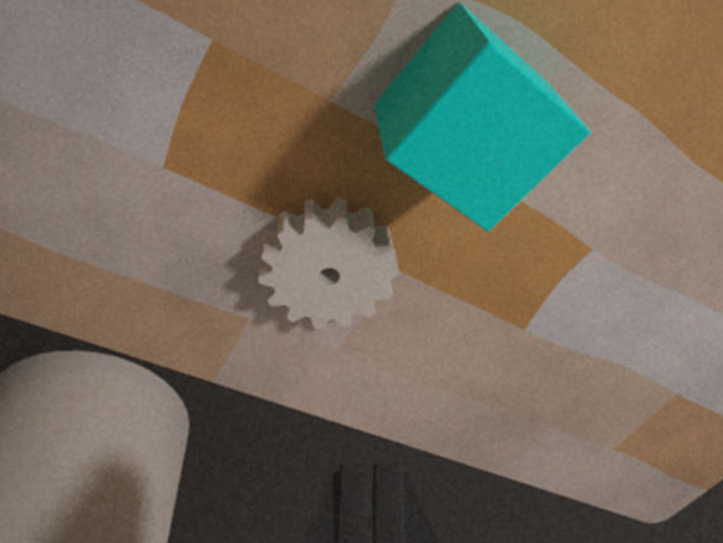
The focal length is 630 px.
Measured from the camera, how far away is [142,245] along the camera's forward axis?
0.640 ft

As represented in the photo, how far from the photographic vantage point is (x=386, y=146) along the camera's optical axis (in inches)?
5.86

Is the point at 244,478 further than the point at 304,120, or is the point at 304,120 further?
the point at 244,478

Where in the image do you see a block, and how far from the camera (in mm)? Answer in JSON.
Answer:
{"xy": [474, 121], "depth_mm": 140}

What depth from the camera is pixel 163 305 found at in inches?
8.24

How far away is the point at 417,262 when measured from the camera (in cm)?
20.6

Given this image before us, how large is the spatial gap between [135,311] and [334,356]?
7.0cm

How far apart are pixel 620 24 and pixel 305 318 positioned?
5.16 inches

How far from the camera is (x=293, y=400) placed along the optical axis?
0.790 ft

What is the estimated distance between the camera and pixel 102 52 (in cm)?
16.0

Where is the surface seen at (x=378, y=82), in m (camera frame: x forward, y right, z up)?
(0.169, 0.005, 0.051)

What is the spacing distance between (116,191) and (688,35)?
0.165 metres

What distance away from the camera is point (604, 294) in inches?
8.64

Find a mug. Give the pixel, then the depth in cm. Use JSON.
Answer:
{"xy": [57, 482], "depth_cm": 18.1}

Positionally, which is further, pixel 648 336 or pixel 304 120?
pixel 648 336

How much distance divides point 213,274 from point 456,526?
0.183m

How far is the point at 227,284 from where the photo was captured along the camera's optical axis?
20.6 centimetres

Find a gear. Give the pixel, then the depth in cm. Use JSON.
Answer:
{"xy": [322, 249], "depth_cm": 18.7}

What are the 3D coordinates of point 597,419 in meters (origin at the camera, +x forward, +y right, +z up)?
(0.260, 0.099, -0.061)

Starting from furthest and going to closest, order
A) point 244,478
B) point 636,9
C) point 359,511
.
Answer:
point 244,478 > point 636,9 > point 359,511
